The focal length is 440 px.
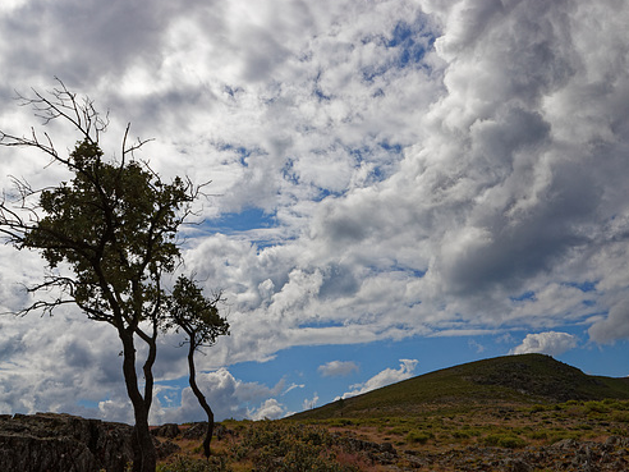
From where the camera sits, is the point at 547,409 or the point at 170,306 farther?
the point at 547,409

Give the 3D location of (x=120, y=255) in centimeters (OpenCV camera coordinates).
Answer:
(-1016, 102, 2295)

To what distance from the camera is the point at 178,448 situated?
32.4 m

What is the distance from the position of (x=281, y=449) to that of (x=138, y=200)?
16.8 meters

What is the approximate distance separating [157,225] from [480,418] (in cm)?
5639

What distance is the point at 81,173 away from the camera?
66.7 ft

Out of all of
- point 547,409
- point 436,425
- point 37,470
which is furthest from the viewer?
point 547,409

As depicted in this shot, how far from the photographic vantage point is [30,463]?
745 inches

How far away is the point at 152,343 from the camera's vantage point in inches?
894

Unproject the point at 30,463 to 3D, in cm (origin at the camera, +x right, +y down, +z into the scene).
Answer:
(-1243, 995, 1892)

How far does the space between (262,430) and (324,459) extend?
7.38 metres

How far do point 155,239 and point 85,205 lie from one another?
377 centimetres

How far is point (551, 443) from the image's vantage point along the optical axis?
122 feet

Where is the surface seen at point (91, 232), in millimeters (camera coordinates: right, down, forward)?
(-10873, -169, 21325)

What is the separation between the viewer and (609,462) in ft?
88.4

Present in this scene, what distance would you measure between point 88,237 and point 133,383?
7.41 metres

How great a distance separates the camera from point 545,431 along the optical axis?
41.5 metres

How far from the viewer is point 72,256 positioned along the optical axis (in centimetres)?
2283

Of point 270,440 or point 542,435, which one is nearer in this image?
point 270,440

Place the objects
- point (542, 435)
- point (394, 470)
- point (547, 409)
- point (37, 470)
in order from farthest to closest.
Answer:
point (547, 409) → point (542, 435) → point (394, 470) → point (37, 470)

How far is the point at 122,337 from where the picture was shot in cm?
1981

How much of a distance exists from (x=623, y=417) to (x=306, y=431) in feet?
127

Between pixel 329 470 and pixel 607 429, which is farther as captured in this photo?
pixel 607 429
